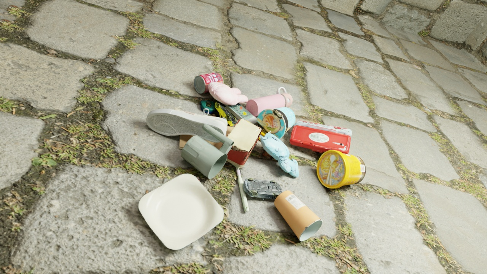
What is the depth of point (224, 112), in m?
1.172
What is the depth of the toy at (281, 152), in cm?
109.3
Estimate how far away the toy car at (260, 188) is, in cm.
97.6
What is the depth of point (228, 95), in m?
1.212
